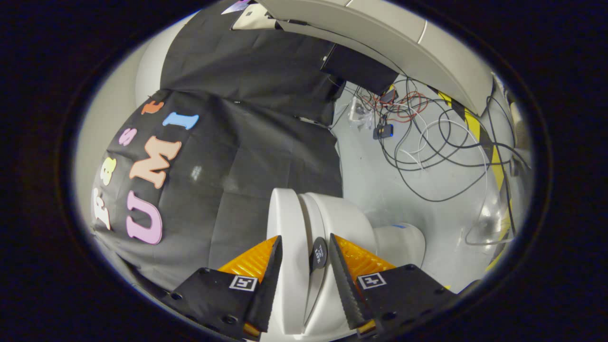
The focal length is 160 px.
How far off is the surface at 392,74 from whoever took this picture?
Options: 93.9cm | 9.2cm | 43.3cm | 20.0cm
Answer: 43.3cm
What distance is the surface at 229,171 from the camera at?
Options: 75.0cm | 46.2cm
Answer: 75.0cm
Need depth of the surface at 244,147 from the camera.
Options: 143.2cm | 85.2cm | 240.5cm
Answer: 85.2cm
